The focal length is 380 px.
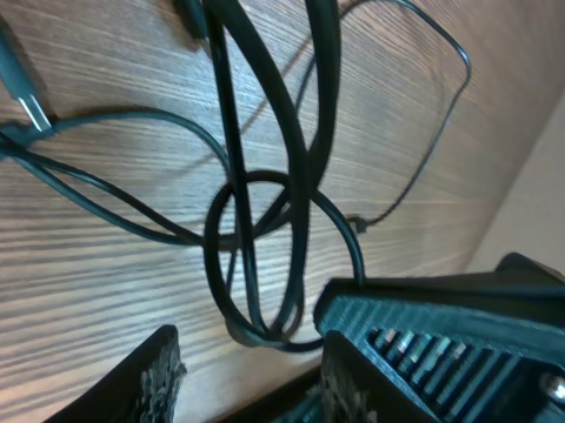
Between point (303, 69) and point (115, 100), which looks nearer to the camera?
point (115, 100)

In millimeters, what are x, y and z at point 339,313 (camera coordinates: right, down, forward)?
(17, 30, 114)

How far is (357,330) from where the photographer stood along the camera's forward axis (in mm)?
114

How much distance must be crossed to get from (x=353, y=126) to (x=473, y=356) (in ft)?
0.679

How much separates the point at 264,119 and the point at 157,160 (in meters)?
0.069

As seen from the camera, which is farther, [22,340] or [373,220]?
[373,220]

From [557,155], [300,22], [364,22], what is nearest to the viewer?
[300,22]

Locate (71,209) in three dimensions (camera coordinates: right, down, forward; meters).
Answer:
(-0.093, -0.001, 0.162)

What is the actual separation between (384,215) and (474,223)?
37.5 centimetres

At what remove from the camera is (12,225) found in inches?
5.79

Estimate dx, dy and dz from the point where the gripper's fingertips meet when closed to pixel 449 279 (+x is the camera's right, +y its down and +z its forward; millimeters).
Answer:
(61, -12, 32)

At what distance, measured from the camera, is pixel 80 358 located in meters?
0.203

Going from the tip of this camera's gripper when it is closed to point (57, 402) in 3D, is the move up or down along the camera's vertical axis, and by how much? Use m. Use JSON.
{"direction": "down", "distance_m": 0.074}

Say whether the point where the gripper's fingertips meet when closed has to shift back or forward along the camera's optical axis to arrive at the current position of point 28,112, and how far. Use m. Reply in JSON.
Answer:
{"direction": "forward", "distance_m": 0.029}

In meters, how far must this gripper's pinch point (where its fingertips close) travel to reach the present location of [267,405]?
0.342

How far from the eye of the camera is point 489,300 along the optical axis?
0.379 feet

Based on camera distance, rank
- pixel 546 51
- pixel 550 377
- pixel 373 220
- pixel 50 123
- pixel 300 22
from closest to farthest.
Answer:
pixel 550 377 → pixel 50 123 → pixel 300 22 → pixel 373 220 → pixel 546 51

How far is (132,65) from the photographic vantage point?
154 mm

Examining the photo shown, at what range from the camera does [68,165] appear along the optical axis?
15.3 cm

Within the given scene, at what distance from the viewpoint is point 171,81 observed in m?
0.170

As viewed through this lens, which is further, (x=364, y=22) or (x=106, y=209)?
(x=364, y=22)

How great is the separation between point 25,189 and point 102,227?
0.131 ft

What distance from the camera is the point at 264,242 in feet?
0.900

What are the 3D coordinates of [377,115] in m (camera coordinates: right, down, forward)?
(0.074, -0.075, 0.305)

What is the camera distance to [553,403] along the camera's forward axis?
10.6cm

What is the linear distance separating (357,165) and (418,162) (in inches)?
4.63

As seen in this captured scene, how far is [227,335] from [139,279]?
0.372ft
